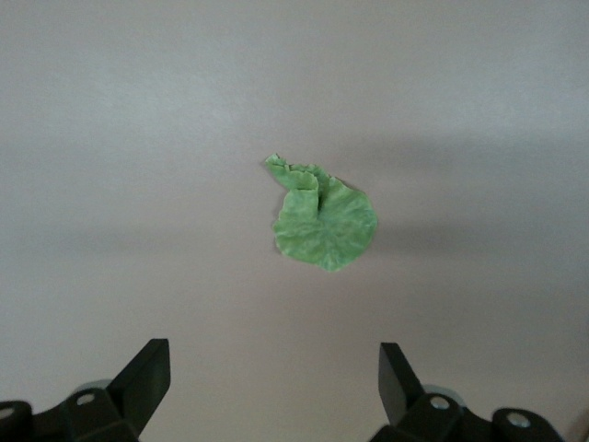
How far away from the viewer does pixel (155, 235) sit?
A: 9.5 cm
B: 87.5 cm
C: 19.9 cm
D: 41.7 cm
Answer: D
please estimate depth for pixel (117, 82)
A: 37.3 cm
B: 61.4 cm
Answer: A
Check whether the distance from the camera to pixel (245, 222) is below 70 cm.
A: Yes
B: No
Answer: A
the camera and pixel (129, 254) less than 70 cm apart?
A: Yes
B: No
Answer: A
